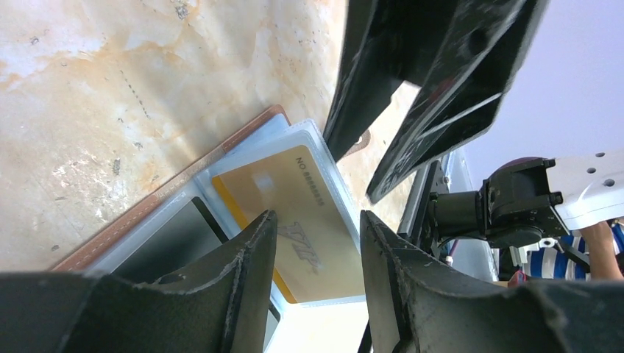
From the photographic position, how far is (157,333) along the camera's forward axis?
0.148 ft

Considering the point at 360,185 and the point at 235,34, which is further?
the point at 360,185

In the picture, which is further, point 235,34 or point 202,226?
point 235,34

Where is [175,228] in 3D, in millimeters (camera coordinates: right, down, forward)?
(-59, 21, 131)

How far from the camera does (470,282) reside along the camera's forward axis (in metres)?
0.068

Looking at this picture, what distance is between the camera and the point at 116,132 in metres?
0.126

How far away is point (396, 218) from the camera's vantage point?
1.165ft

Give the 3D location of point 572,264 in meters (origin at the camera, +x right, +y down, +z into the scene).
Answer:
(1.120, 0.386, 1.379)

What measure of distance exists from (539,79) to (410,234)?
0.423m

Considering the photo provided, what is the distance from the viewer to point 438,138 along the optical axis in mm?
166

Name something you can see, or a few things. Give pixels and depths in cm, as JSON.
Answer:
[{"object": "gold card", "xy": [294, 213], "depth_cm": 14.8}]

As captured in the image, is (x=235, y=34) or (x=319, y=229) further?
(x=235, y=34)

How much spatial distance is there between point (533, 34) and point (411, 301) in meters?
0.138

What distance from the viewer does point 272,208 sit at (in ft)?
0.493

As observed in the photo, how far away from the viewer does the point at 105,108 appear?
4.88 inches

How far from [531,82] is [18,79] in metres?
0.692

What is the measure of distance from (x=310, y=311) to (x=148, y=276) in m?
0.120

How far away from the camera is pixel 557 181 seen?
12.87 inches
